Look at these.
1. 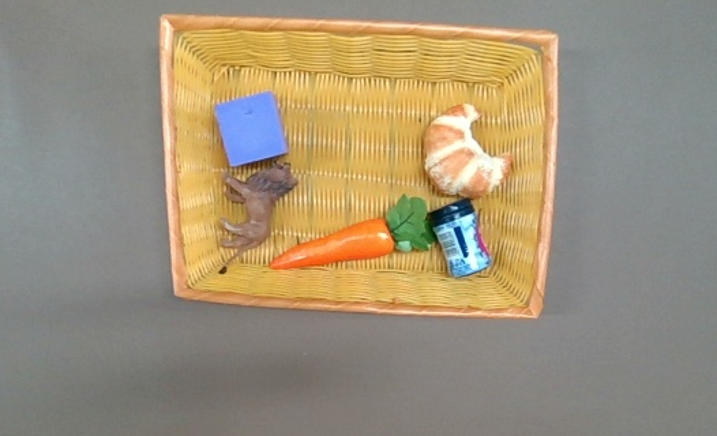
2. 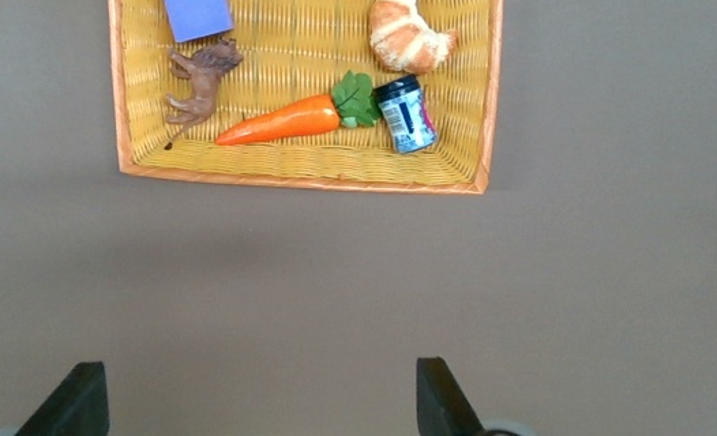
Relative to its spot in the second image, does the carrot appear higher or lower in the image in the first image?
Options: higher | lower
lower
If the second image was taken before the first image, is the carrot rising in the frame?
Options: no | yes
no
